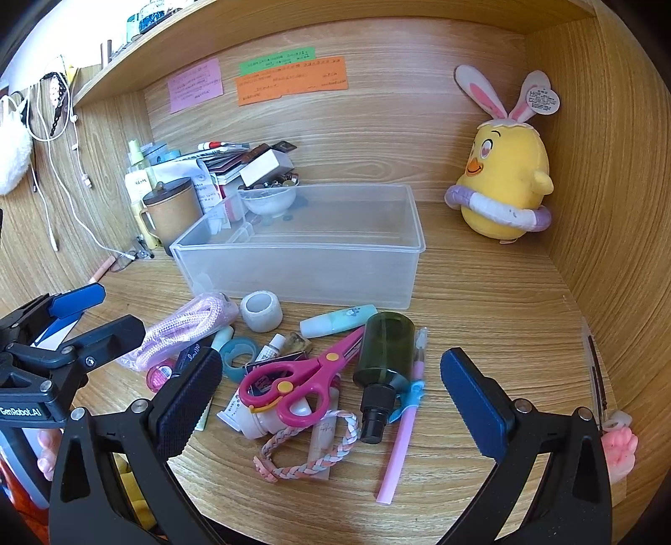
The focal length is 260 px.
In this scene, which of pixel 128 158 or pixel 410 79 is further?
pixel 128 158

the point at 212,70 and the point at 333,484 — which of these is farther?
the point at 212,70

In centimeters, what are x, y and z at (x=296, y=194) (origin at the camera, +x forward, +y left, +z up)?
(35.5, 4.9, 11.8)

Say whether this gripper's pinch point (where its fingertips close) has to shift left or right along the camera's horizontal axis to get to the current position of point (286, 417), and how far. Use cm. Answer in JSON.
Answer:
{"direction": "left", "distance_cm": 2.6}

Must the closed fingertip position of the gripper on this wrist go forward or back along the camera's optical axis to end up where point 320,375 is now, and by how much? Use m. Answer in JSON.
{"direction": "forward", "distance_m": 0.037}

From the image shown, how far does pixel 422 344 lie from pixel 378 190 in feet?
0.70

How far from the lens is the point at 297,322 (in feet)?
0.82

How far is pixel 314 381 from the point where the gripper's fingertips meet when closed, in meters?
0.05

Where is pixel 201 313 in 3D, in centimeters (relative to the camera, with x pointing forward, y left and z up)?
(19.9, 10.9, -3.0)

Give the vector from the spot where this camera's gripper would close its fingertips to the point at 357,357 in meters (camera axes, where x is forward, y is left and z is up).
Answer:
(0.083, -0.021, -0.031)

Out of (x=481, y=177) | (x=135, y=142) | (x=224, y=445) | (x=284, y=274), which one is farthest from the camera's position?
(x=135, y=142)

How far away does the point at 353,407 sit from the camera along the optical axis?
0.576 feet

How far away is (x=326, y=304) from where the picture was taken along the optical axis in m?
0.27

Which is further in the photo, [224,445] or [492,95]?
[492,95]

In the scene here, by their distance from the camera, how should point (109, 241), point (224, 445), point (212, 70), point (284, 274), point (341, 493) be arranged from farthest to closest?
point (109, 241)
point (212, 70)
point (284, 274)
point (224, 445)
point (341, 493)

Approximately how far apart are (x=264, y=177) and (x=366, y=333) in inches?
13.12

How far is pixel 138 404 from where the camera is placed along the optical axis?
59mm

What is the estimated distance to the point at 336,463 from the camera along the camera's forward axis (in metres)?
0.14

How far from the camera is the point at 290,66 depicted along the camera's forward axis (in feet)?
1.09

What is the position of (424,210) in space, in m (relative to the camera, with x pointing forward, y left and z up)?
(0.418, -0.163, 0.117)

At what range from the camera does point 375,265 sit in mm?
219

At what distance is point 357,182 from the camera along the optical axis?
454mm

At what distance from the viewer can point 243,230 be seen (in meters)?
0.39

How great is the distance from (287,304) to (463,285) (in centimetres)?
19.6

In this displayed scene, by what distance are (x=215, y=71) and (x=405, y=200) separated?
0.44 metres

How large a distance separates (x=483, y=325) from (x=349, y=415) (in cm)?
15.9

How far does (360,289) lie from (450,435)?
15.1 cm
